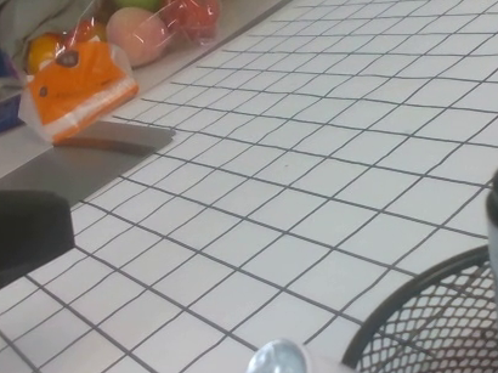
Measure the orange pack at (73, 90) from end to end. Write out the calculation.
True span ≈ 13.1 cm
Edge pixels: (26, 122), (124, 56)
Apparent span = √((124 − 26)² + (122 − 56)²) = 118 px
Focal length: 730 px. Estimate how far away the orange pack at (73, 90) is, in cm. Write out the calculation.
Depth = focal length × true span / apparent span = 730 × 13.1 / 118 = 81.0 cm
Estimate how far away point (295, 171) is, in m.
0.52
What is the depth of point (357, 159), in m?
0.51
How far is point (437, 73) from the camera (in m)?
0.58
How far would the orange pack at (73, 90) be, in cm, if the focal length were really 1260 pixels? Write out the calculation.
Depth = focal length × true span / apparent span = 1260 × 13.1 / 118 = 139.9 cm
